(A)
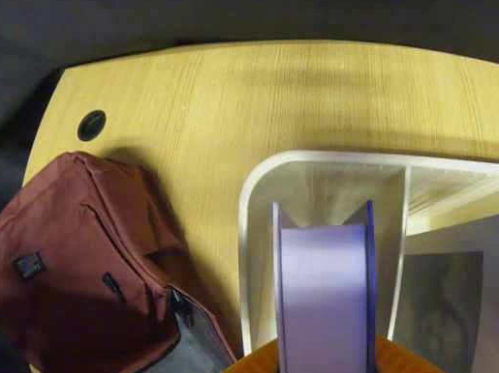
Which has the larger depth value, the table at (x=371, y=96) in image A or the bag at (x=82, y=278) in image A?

table

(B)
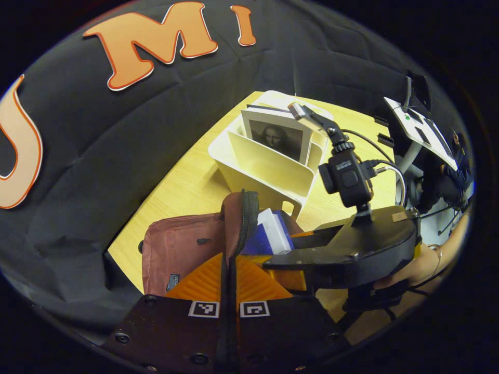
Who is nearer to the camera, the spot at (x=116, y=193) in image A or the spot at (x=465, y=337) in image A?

spot at (x=465, y=337) in image A

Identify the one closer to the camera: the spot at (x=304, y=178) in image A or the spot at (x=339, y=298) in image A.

spot at (x=339, y=298) in image A

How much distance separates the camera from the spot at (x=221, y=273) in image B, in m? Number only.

0.105

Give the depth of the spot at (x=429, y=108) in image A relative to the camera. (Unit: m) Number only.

0.331

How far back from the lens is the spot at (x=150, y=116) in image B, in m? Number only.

0.352

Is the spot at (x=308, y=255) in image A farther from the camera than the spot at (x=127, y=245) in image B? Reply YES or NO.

NO

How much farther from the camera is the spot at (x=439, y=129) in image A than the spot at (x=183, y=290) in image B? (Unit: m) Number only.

0.244

